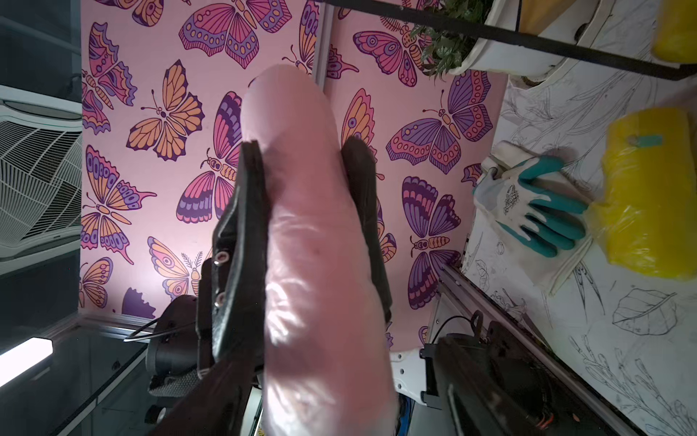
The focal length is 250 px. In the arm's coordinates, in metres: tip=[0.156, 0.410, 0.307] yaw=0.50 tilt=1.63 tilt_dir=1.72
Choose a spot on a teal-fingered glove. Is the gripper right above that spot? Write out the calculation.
Teal-fingered glove: at (524, 206)
Spot straight below the gripper: (343, 353)
Error right in the image: about 0.077 m
Error up in the image: about 0.274 m
Image right, in the arm's axes = (cos(yaw), sin(yaw)) = (cos(0.50), sin(0.50)) = (0.878, 0.479)
Image up, in the arm's axes = (-sin(yaw), cos(yaw)) = (-0.479, 0.878)
Move = error right * image right + error up * image up = 0.077 * (0.878, 0.479) + 0.274 * (-0.479, 0.878) = (-0.064, 0.277) m
Target = tip + move = (0.156, 0.410) + (-0.064, 0.277) = (0.092, 0.687) m
Distance to move = sqrt((-0.064)^2 + 0.277^2) = 0.284 m
Lined up (within 0.02 m)? 0.284 >= 0.02, so no
